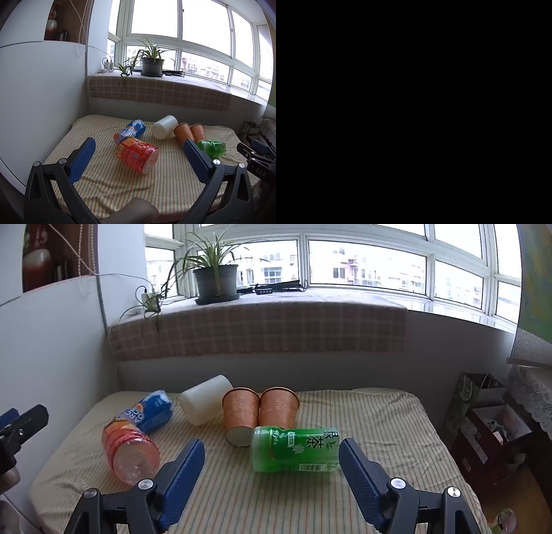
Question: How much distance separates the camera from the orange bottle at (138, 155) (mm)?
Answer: Maybe 233 millimetres.

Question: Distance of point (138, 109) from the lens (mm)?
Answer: Its depth is about 606 millimetres.

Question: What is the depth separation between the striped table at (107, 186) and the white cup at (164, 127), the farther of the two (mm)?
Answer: Just about 160 millimetres.

